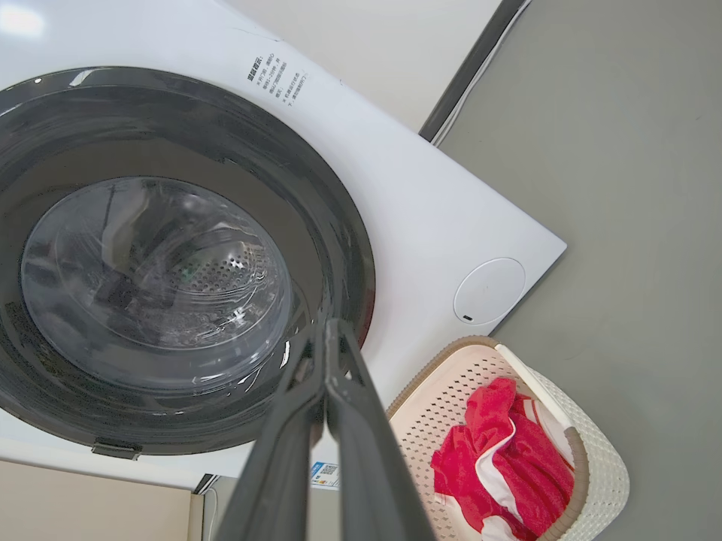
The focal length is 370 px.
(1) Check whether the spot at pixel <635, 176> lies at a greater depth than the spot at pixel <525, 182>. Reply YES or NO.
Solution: NO
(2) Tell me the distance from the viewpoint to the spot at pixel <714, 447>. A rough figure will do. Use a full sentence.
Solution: The depth at the spot at pixel <714, 447> is 34 cm.
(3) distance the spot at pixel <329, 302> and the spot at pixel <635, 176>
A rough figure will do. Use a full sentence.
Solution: The direct distance between the spot at pixel <329, 302> and the spot at pixel <635, 176> works out to 42 cm.
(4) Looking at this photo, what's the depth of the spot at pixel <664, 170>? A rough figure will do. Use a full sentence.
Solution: The z-distance from the camera to the spot at pixel <664, 170> is 46 cm.
